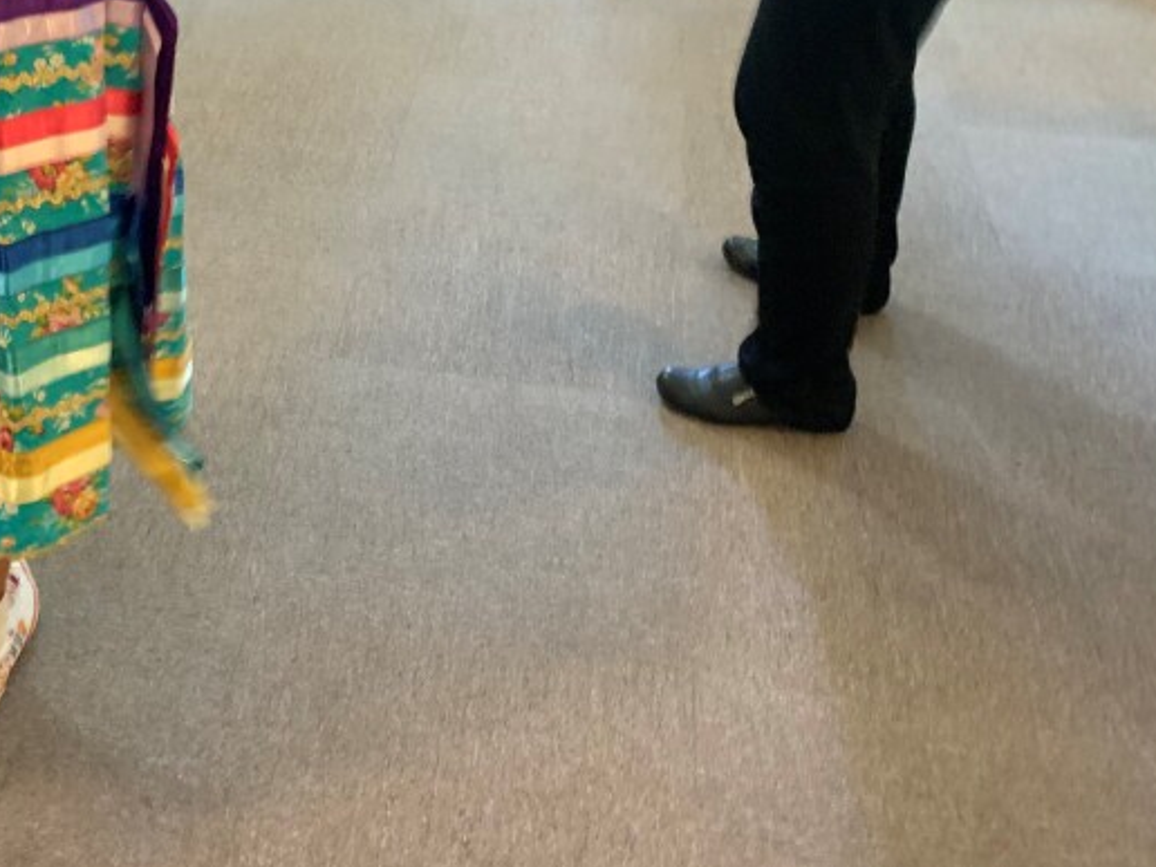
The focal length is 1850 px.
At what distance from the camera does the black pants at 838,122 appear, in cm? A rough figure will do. About 220 cm from the camera.
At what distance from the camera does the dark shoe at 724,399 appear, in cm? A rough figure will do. About 250 cm from the camera.
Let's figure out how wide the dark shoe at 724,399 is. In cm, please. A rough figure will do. Around 8 cm, I'd say.
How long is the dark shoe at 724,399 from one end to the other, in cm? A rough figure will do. around 26 cm
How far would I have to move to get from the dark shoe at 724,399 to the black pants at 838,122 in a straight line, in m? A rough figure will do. I get 0.47 m.
